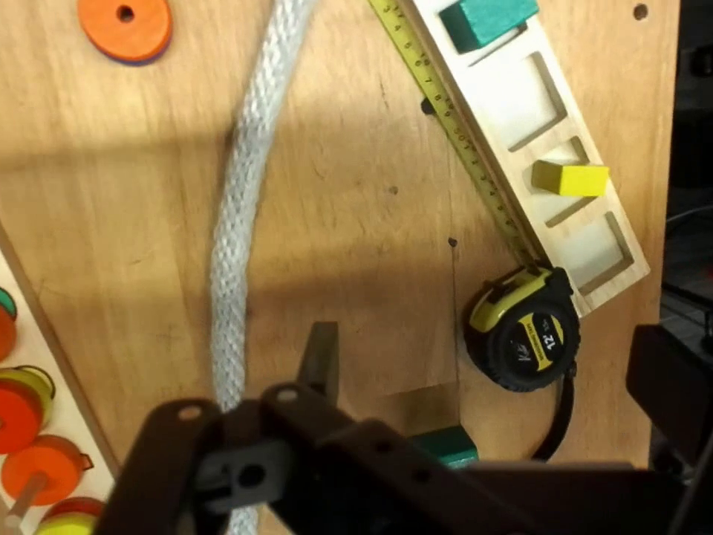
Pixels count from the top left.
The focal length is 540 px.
Q: The spot at (x=96, y=386) or the spot at (x=606, y=364), which one's closer?
A: The spot at (x=96, y=386)
Q: Give me the range from the camera to the spot at (x=508, y=177).
A: 28.9cm
Q: In this image, which is closer: the spot at (x=229, y=221) or the spot at (x=543, y=509)?
A: The spot at (x=543, y=509)
Q: what depth is the spot at (x=430, y=30) at
A: 26.2cm
Q: what depth is the spot at (x=231, y=102) at
A: 27.0cm
Q: What's the distance between the spot at (x=231, y=102) and the spot at (x=96, y=386)?
A: 16.6cm
